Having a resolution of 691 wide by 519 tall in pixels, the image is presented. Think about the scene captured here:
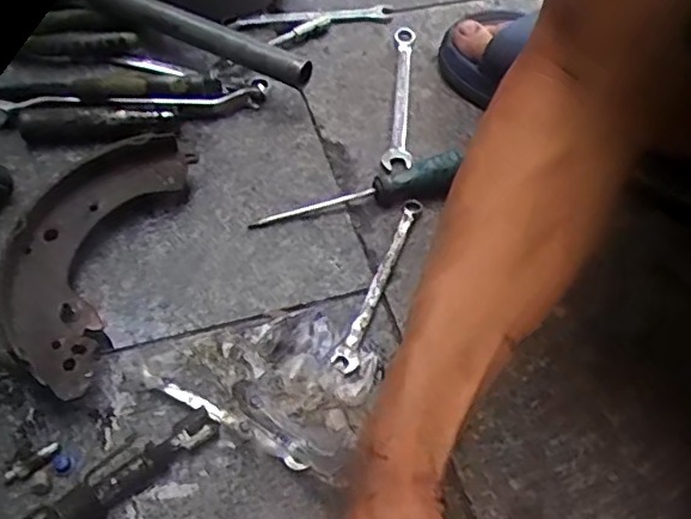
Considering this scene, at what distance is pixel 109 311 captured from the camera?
460 mm

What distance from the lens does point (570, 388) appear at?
463 mm

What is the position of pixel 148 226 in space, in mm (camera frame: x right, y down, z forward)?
(-148, -25, 503)

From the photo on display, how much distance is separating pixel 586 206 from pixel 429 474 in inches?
6.28

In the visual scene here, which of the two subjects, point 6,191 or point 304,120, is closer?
point 6,191

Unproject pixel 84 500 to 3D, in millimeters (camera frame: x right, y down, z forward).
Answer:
(-146, 135, 375)

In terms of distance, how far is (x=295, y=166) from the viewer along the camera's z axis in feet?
1.79

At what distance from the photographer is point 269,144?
563 millimetres

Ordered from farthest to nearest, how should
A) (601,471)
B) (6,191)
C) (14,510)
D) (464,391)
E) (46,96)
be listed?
(46,96), (6,191), (601,471), (14,510), (464,391)

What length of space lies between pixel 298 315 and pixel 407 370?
15.2 centimetres

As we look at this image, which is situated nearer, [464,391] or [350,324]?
[464,391]

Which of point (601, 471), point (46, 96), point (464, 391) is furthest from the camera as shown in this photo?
point (46, 96)

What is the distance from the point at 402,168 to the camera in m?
0.55

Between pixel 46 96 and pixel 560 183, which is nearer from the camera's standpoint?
pixel 560 183

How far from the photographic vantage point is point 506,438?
0.44 metres

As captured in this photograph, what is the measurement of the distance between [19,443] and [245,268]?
0.18 meters

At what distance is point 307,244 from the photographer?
1.671ft

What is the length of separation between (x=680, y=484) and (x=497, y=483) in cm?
11.6

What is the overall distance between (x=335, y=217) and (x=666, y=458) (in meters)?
0.28

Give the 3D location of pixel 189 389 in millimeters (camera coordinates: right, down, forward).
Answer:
(-100, 83, 429)

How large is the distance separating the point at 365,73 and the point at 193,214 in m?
0.22

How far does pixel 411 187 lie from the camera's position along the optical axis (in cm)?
53.0

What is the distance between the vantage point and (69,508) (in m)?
0.37
